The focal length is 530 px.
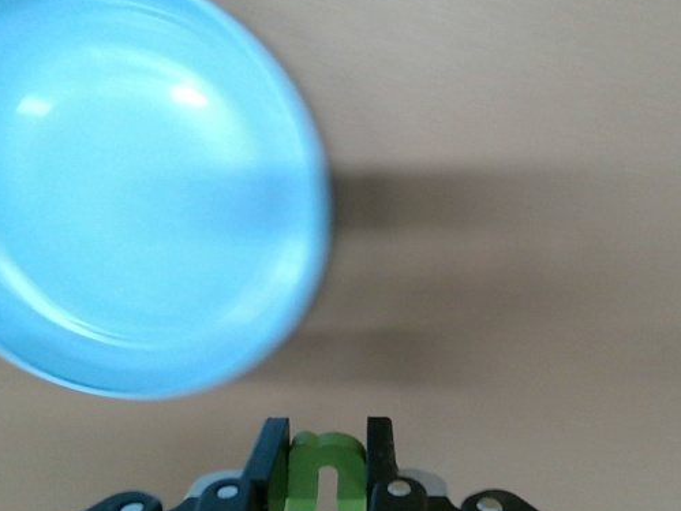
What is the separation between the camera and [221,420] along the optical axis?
29.7 cm

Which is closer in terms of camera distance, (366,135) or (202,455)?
(366,135)

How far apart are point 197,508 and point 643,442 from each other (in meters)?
0.264

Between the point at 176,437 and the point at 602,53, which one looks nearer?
the point at 602,53

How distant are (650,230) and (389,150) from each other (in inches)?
5.21

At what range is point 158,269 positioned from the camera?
0.881ft

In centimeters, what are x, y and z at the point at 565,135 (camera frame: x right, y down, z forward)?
(10.5, -5.6, 24.1)

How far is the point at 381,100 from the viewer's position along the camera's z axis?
0.795ft

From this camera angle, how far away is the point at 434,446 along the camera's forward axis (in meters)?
0.292

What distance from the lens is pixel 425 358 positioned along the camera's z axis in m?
0.278

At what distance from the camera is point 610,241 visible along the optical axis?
0.253 m

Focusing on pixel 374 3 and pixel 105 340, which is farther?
pixel 105 340

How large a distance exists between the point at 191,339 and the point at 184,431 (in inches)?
2.55

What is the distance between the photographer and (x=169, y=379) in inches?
10.54

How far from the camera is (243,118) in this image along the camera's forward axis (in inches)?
9.49

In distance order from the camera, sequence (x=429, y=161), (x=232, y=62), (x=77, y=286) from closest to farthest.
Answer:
1. (x=232, y=62)
2. (x=429, y=161)
3. (x=77, y=286)

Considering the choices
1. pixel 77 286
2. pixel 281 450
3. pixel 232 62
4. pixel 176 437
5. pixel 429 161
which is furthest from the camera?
pixel 176 437

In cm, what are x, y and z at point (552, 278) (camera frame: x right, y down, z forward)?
(10.6, 1.1, 26.0)

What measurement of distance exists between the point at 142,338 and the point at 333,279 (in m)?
0.103

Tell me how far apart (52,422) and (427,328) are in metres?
0.220

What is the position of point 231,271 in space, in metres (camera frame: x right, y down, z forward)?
(-0.054, 0.008, 0.264)

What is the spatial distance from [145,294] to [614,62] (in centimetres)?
25.0

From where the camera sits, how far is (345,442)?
0.494 ft
